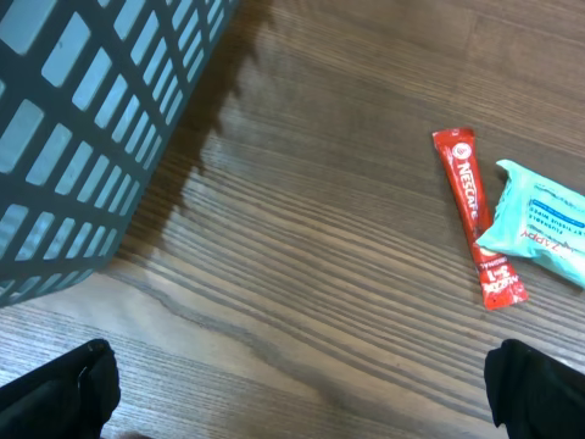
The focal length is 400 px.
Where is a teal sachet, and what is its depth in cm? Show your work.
Position in the image: (566, 229)
Edge pixels: (546, 269), (577, 193)
Span in pixels = sqrt((577 - 546)^2 + (269 - 193)^2) = 82 px
Physical span: about 6.6 cm
Depth = focal length * physical span / span in pixels = 400 * 6.6 / 82 = 32.2 cm
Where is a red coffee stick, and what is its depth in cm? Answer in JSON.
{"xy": [477, 220], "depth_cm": 32.5}
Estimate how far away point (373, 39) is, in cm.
35.3
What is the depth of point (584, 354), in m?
0.33
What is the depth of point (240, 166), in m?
0.33
